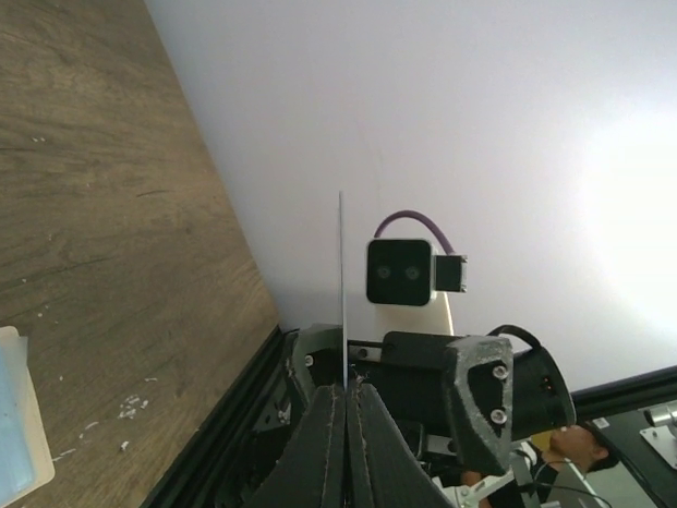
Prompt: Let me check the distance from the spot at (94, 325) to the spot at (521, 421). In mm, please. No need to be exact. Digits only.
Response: 341

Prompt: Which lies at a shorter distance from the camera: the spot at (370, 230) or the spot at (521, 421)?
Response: spot at (521, 421)

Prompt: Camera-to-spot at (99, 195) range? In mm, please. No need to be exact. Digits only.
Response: 421

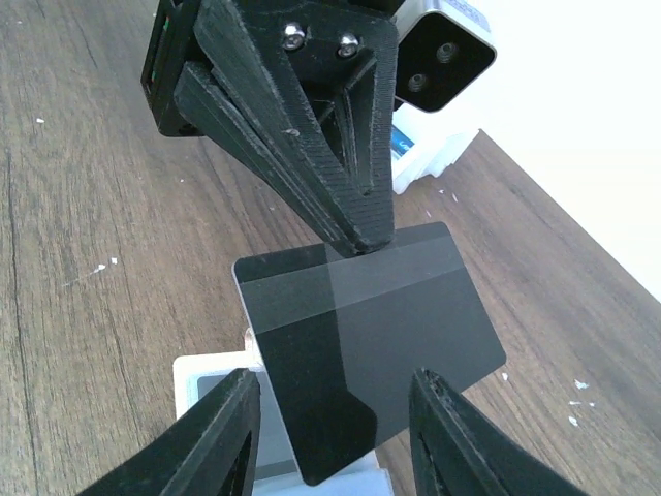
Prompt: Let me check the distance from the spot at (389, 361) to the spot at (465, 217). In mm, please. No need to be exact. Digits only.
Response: 381

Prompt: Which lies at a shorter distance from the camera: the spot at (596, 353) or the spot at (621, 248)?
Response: spot at (596, 353)

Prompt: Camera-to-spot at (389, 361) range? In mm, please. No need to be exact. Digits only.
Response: 109

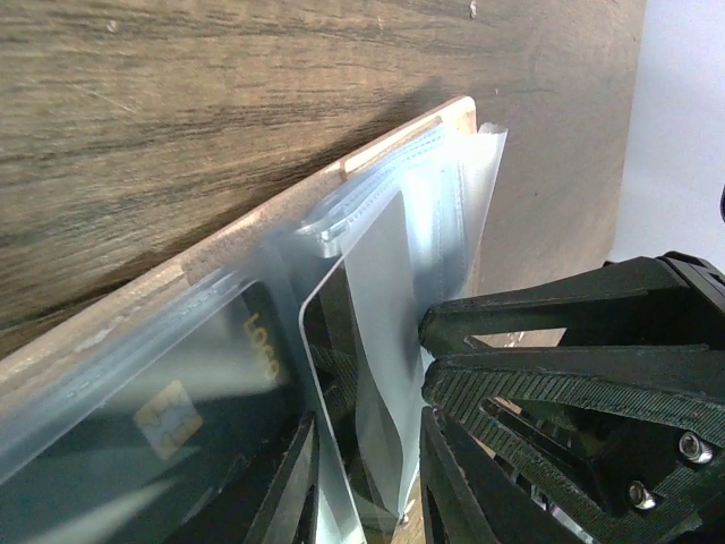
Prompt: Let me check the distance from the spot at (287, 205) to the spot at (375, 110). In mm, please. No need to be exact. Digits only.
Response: 41

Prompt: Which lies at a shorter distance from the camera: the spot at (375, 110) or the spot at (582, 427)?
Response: spot at (375, 110)

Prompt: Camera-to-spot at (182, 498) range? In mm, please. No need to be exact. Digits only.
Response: 73

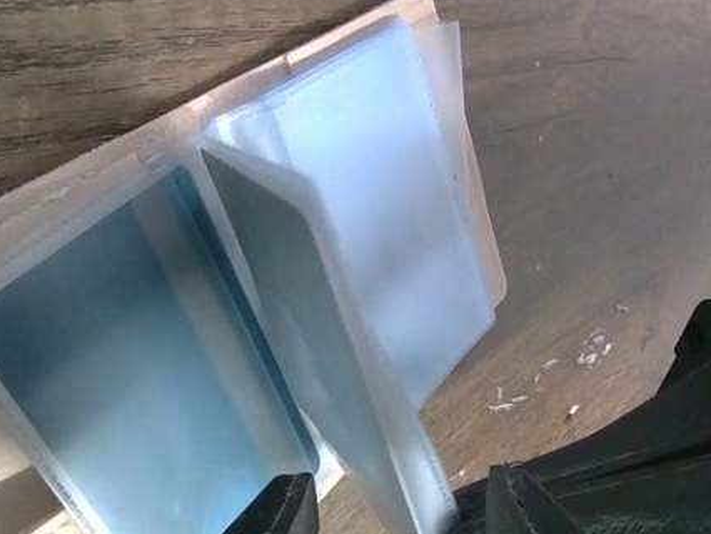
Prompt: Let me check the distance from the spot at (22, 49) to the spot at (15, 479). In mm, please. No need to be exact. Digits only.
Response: 75

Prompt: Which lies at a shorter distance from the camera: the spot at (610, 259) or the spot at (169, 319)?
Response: spot at (169, 319)

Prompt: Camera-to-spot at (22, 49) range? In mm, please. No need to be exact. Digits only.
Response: 115

